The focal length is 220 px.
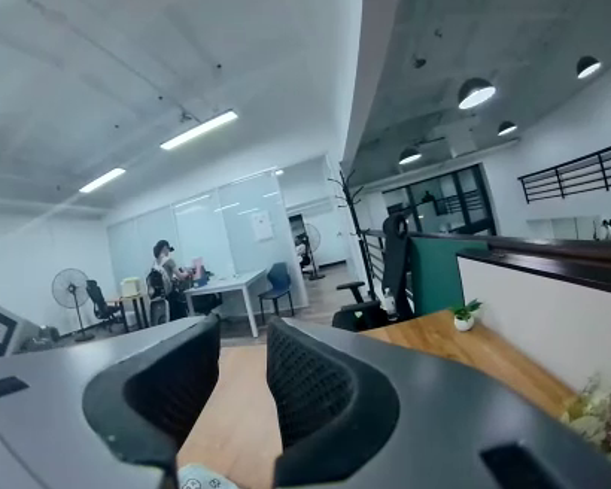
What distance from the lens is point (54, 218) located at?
9.950ft

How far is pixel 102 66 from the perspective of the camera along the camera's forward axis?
61.42 inches

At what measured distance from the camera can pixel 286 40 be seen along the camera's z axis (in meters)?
2.45

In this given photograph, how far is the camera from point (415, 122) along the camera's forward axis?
210.03 inches

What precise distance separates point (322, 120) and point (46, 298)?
21.979 ft

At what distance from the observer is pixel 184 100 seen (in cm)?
293.3

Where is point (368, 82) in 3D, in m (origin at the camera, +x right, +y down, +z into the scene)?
(0.561, -1.226, 1.528)

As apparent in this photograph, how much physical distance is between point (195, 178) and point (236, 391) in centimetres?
426.8

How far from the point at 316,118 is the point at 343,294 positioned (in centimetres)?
329.0

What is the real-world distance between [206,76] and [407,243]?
3.48m

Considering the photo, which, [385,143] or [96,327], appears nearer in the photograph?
[96,327]

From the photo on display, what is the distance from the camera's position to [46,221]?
9.376 feet

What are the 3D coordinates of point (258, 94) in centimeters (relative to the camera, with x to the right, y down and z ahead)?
(-73.0, -267.5, 343.2)

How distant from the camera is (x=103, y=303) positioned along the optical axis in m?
3.58

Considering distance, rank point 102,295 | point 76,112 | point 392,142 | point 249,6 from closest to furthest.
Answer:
point 249,6, point 76,112, point 102,295, point 392,142

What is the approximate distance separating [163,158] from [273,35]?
349.6 centimetres

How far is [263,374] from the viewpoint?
2.448 ft

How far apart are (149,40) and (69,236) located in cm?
468.5

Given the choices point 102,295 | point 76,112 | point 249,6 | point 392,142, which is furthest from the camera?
point 392,142

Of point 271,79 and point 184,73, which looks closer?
point 184,73

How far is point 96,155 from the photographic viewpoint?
3.22 meters

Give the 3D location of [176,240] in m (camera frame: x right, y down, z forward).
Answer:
(-2.597, -0.018, 4.094)

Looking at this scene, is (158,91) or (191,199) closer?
(158,91)
